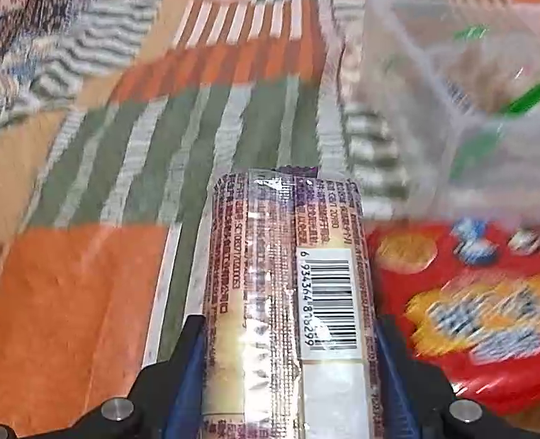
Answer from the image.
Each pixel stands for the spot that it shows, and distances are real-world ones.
point (117, 313) → point (131, 4) length: 17.7 in.
point (79, 337) z distance from camera: 7.3 in.
camera-to-point (426, 299) distance: 5.8 in.
